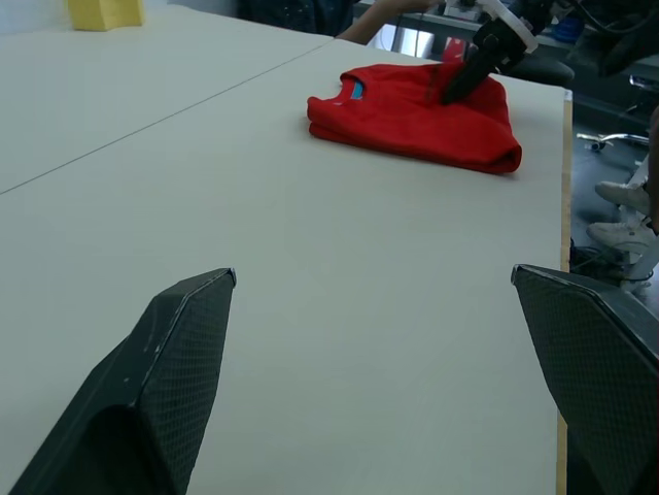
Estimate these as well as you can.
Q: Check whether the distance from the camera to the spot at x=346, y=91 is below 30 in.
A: yes
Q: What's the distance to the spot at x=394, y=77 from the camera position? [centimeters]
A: The camera is 52.4 cm from the spot at x=394, y=77.
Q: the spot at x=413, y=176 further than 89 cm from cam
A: no
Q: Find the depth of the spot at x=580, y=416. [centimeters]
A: 7.2 cm or so.
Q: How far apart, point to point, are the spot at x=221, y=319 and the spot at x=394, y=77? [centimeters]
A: They're about 50.5 cm apart.
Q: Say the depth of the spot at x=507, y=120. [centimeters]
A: Looks like 46.0 cm.
